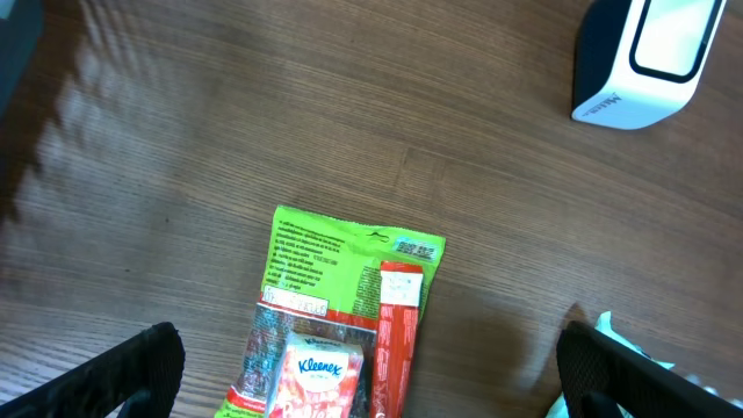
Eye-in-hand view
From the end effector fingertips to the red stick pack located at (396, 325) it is 19.5 cm.
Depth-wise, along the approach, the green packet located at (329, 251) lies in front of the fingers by 17.3 cm.
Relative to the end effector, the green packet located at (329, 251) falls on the left.
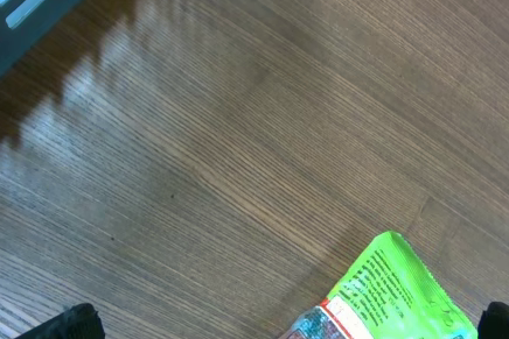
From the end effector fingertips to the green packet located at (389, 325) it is 18.9 cm.
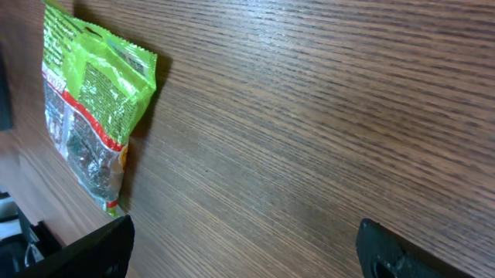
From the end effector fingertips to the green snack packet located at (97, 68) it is 17.4 cm.
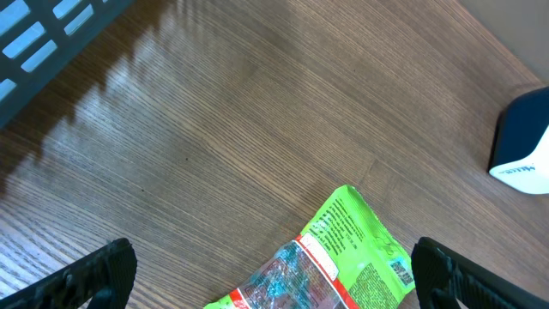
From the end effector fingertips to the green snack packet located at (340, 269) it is 18.8 cm.
